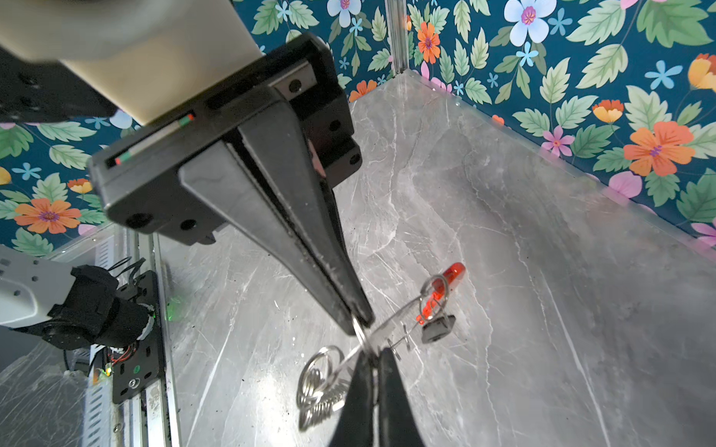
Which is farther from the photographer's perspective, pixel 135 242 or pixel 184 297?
pixel 135 242

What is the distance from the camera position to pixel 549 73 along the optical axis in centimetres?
41.3

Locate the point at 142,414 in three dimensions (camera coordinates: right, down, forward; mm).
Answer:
(-303, 252, 397)

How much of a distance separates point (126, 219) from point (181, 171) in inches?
1.00

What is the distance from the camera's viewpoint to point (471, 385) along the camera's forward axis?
31.8 cm

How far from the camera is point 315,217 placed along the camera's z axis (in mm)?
93

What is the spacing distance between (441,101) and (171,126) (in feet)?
2.047

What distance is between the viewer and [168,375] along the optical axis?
0.419m

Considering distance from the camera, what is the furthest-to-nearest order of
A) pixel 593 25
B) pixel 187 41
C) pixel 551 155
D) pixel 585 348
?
pixel 551 155 > pixel 593 25 > pixel 585 348 > pixel 187 41

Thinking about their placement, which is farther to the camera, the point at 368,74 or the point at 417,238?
the point at 368,74

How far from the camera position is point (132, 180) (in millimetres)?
92

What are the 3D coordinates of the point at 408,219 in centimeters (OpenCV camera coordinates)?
(9.3, -0.7, 45.9)

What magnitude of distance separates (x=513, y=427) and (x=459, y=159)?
399 millimetres

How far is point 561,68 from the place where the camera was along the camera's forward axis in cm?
39.3

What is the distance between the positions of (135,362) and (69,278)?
153 mm

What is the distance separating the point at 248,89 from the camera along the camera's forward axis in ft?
0.351

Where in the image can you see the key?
[437, 330]

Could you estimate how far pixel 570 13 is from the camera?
346 millimetres
